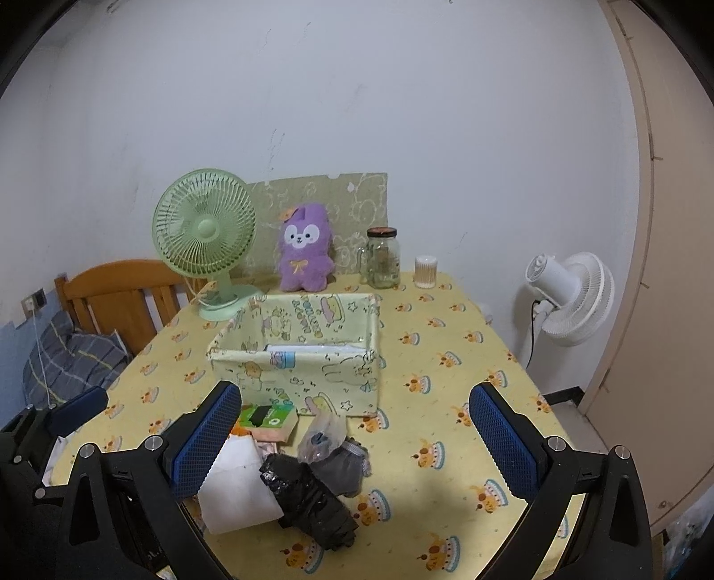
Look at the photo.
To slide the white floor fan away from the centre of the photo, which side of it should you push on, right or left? left
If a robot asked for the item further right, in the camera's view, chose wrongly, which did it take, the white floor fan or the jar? the jar
